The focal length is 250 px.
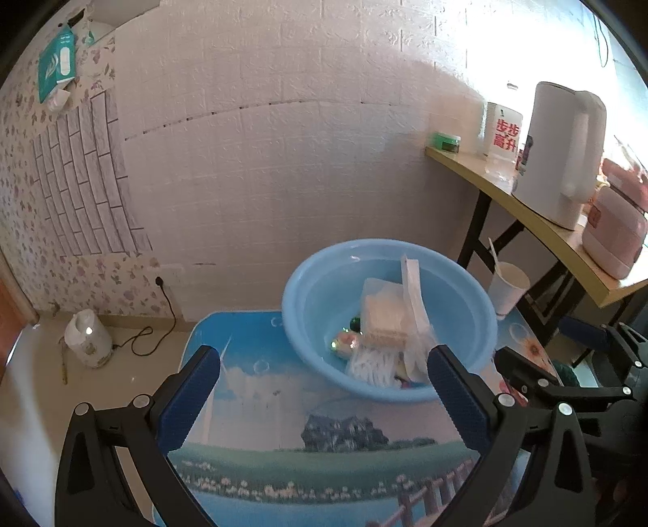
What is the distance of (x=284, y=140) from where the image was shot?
55.7 centimetres

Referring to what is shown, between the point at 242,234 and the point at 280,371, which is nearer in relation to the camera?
the point at 280,371

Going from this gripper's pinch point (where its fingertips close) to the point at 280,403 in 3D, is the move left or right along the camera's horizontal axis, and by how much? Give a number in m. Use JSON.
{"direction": "left", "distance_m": 0.050}

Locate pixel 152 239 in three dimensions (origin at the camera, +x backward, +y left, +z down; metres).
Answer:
(-0.697, 0.578, -0.120)

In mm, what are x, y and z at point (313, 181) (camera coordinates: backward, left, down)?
(-636, 26, -249)

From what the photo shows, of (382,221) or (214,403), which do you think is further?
(382,221)

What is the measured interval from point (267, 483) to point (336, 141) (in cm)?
67.8

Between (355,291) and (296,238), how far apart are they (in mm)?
418

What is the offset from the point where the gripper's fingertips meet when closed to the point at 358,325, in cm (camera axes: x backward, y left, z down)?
(-18.1, -4.5, 2.9)

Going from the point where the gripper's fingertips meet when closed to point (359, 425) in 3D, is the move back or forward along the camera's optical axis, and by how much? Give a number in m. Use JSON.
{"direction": "forward", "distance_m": 0.111}

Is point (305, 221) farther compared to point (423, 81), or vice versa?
point (305, 221)

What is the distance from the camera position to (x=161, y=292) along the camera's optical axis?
845 mm

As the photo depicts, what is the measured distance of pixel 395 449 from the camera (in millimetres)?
215

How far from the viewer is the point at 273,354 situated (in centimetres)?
32.1

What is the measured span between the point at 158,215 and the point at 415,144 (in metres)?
0.786

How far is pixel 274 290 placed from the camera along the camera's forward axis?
87.0cm

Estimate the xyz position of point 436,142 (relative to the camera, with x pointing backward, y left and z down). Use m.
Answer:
(-0.555, -0.304, -0.357)

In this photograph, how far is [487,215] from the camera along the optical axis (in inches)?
23.31

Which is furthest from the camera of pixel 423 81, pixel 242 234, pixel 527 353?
pixel 242 234

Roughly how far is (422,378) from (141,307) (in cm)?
113.6

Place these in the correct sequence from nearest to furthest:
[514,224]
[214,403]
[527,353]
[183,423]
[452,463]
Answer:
[183,423]
[452,463]
[214,403]
[527,353]
[514,224]

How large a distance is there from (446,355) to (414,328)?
18.1 cm

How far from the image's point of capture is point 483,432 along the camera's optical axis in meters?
0.054

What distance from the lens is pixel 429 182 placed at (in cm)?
64.7

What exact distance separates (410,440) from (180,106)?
81.0 centimetres

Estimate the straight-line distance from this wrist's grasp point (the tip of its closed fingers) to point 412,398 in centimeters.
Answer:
10.7

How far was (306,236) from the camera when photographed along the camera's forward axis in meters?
0.742
